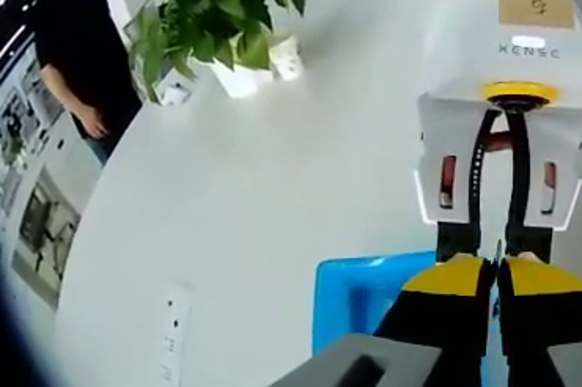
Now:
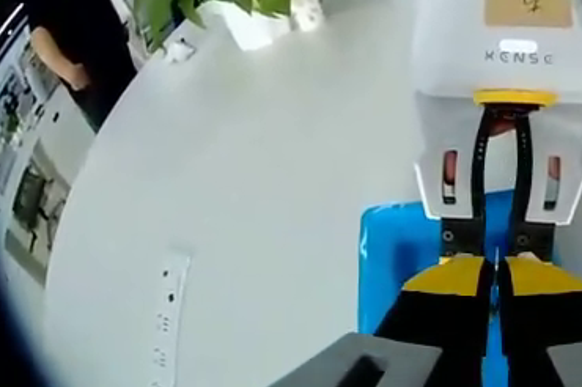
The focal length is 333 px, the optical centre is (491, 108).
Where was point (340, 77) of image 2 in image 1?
[315, 131]
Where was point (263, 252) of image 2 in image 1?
[250, 290]
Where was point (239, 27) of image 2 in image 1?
[226, 76]
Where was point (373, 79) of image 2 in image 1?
[343, 133]
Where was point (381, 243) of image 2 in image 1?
[336, 290]
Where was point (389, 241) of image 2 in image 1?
[345, 288]
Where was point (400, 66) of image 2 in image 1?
[367, 121]
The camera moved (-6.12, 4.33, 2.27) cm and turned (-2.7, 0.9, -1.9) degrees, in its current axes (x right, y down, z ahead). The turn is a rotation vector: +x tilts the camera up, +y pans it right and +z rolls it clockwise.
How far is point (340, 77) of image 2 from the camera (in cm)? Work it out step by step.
Same point in image 1: (315, 131)
Lens distortion: too large to triangulate
Depth by eye ~ 39.8 cm
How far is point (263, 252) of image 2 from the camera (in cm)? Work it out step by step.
Same point in image 1: (250, 290)
Lens distortion: too large to triangulate
Depth by eye ~ 22.5 cm
